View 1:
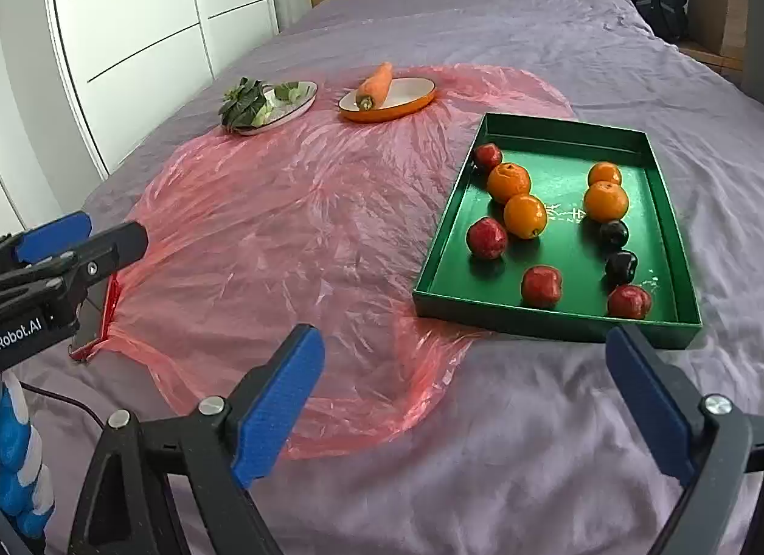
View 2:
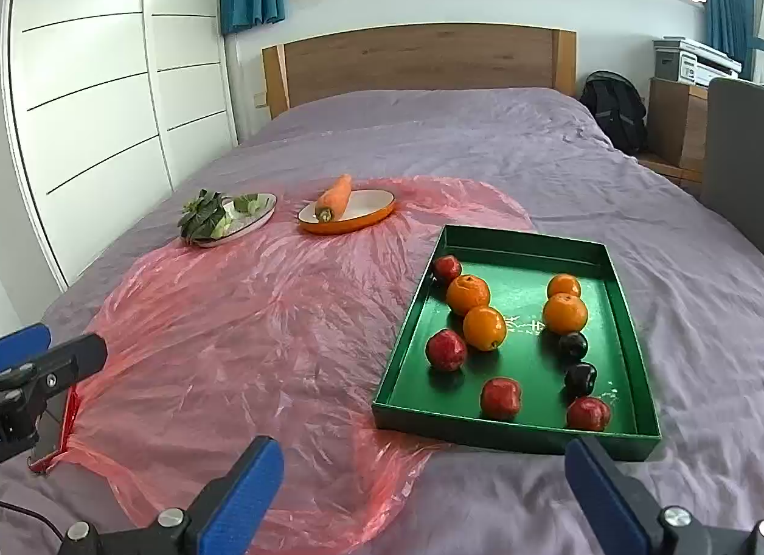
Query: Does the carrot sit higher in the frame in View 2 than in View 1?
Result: no
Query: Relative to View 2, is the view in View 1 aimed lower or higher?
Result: lower
